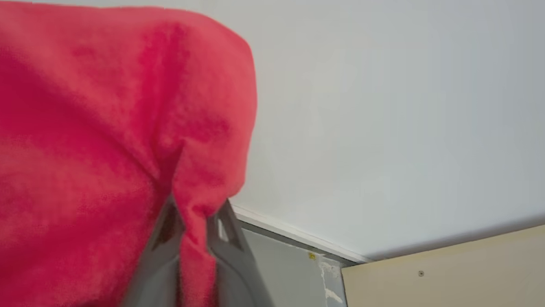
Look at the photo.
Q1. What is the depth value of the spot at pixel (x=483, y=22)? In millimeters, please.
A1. Roughly 356 millimeters

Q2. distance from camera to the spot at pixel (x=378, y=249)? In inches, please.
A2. Roughly 29.7 inches

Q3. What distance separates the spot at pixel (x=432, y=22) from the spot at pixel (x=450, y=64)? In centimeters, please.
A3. Roughly 6.2 centimeters

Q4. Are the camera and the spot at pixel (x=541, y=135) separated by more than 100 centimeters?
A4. No

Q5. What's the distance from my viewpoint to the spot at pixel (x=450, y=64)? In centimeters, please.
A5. Roughly 39.0 centimeters

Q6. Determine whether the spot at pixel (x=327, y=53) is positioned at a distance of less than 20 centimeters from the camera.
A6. No

